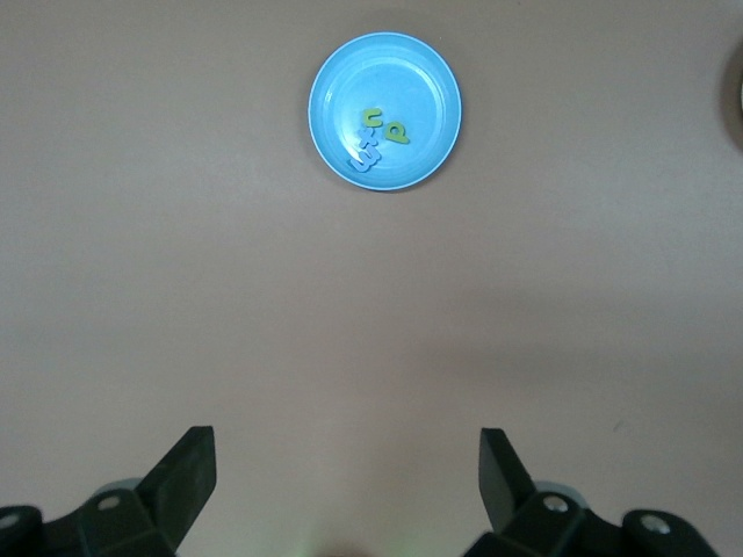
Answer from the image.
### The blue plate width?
Roughly 20.1 cm.

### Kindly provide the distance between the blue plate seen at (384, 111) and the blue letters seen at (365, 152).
Somewhere around 6.0 cm.

